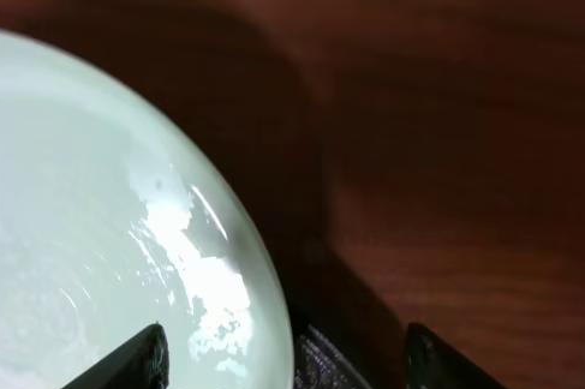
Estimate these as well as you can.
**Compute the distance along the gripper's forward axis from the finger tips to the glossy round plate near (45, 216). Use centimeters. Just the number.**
6.4

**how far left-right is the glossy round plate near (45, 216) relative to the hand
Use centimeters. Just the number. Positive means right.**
-9.1

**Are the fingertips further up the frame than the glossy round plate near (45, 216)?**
no

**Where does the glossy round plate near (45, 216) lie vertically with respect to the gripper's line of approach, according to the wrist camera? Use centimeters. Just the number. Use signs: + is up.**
+0.8

